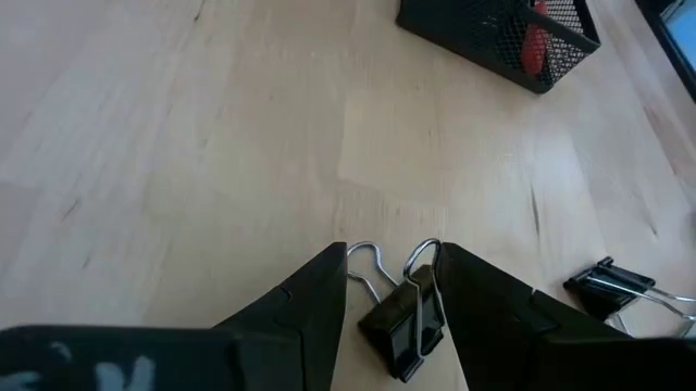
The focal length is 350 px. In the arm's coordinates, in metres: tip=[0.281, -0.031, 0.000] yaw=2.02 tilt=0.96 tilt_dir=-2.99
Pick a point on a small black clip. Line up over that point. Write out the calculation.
Small black clip: pixel (405, 314)
Going straight down, the gripper lands at: (376, 265)
Offset right in the picture ≈ 0.006 m
Offset up in the picture ≈ -0.016 m
Picture right, in the arm's axes = (cos(yaw), sin(yaw)) = (cos(2.02), sin(2.02)) = (-0.434, 0.901)
Picture up, in the arm's axes = (-sin(yaw), cos(yaw)) = (-0.901, -0.434)
Move = offset right × picture right + offset up × picture up = 0.006 × (-0.434, 0.901) + (-0.016) × (-0.901, -0.434) = (0.012, 0.012) m
Target = tip + move = (0.281, -0.031) + (0.012, 0.012) = (0.293, -0.019) m
Length of the move = √(0.012² + 0.012²) = 0.017 m
Lined up before the move (within 0.02 m)? 0.017 < 0.02, so yes
